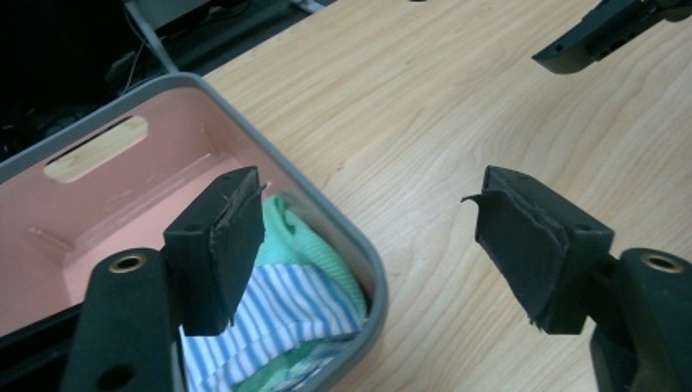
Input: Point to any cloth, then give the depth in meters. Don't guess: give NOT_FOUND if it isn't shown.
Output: (284, 301), 0.211 metres
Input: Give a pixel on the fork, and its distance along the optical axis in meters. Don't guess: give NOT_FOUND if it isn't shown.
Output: NOT_FOUND
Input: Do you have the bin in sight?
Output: yep
